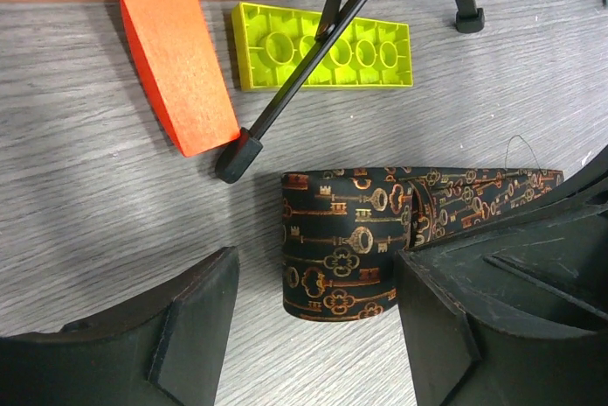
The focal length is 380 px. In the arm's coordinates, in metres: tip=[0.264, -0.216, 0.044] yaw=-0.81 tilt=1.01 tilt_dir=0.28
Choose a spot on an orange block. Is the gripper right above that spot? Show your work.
Orange block: at (168, 35)
Where the gripper would land: (313, 257)
Offset right in the picture ≈ -0.052 m
Offset up in the picture ≈ 0.076 m
Picture right, in the arm's axes = (cos(yaw), sin(yaw)) = (cos(-0.81), sin(-0.81)) = (0.689, -0.724)
Picture up, in the arm's axes = (-sin(yaw), cos(yaw)) = (0.724, 0.689)
Move = offset right × picture right + offset up × picture up = -0.052 × (0.689, -0.724) + 0.076 × (0.724, 0.689) = (0.019, 0.090) m
Goal = tip + move = (0.264, -0.216) + (0.019, 0.090) = (0.283, -0.126) m
Distance to move = √(0.019² + 0.090²) = 0.092 m
Lined up (within 0.02 m)? 0.092 ≥ 0.02, so no
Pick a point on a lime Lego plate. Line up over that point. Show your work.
Lime Lego plate: at (366, 63)
Where the gripper would land: (313, 257)
Offset right in the picture ≈ 0.044 m
Offset up in the picture ≈ 0.089 m
Picture right, in the arm's axes = (cos(yaw), sin(yaw)) = (cos(-0.81), sin(-0.81)) = (0.689, -0.724)
Picture up, in the arm's axes = (-sin(yaw), cos(yaw)) = (0.724, 0.689)
Move = offset right × picture right + offset up × picture up = 0.044 × (0.689, -0.724) + 0.089 × (0.724, 0.689) = (0.095, 0.029) m
Goal = tip + move = (0.264, -0.216) + (0.095, 0.029) = (0.359, -0.187) m
Distance to move = √(0.095² + 0.029²) = 0.099 m
Lined up already (within 0.02 m)? 0.099 ≥ 0.02, so no
